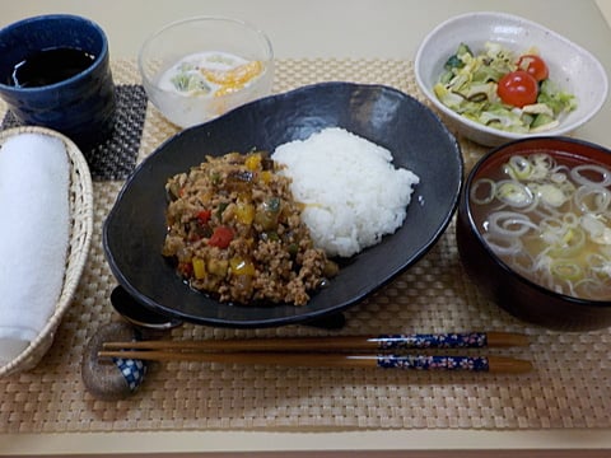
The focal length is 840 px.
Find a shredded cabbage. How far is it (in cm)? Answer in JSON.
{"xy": [484, 98], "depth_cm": 58.7}
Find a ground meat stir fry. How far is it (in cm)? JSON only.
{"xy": [242, 233], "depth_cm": 47.9}
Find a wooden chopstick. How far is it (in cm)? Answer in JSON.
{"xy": [335, 361], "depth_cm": 45.1}
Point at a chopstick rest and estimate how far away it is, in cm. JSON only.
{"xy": [113, 368], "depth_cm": 44.6}
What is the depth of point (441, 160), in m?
0.513
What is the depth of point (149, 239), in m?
0.487
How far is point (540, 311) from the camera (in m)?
0.440
